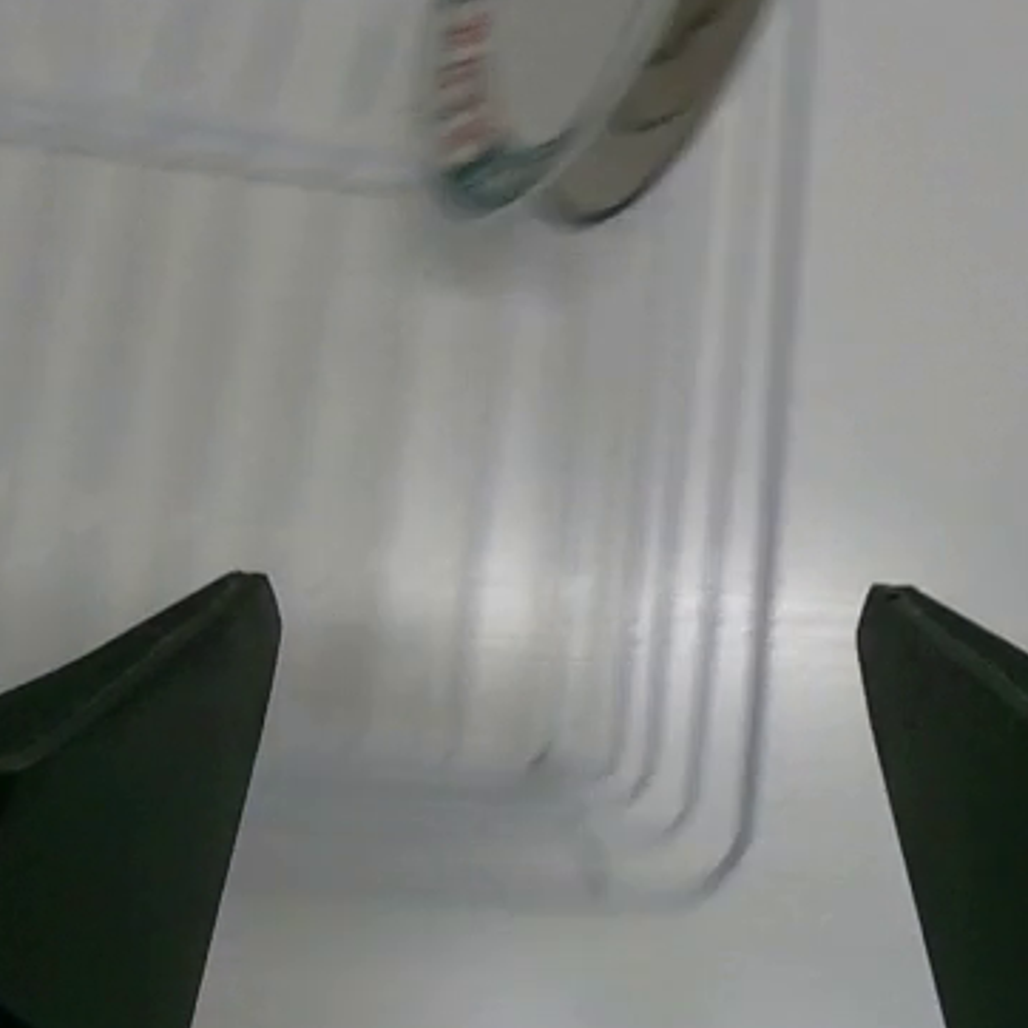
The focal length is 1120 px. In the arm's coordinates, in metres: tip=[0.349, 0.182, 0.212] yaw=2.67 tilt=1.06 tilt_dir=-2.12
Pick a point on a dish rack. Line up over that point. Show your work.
Dish rack: at (89, 313)
Going straight down, the gripper lands at: (466, 650)
Gap right in the picture: about -0.128 m
Gap up in the picture: about 0.110 m
Picture right, in the arm's axes = (cos(yaw), sin(yaw)) = (cos(2.67), sin(2.67)) = (-0.891, 0.454)
Picture up, in the arm's axes = (-sin(yaw), cos(yaw)) = (-0.454, -0.891)
Move = gap right * picture right + gap up * picture up = -0.128 * (-0.891, 0.454) + 0.110 * (-0.454, -0.891) = (0.064, -0.156) m
Goal = tip + move = (0.349, 0.182) + (0.064, -0.156) = (0.413, 0.026) m
Length of the move = sqrt(0.064^2 + (-0.156)^2) = 0.169 m
Already lined up (within 0.02 m)? 0.169 >= 0.02, so no
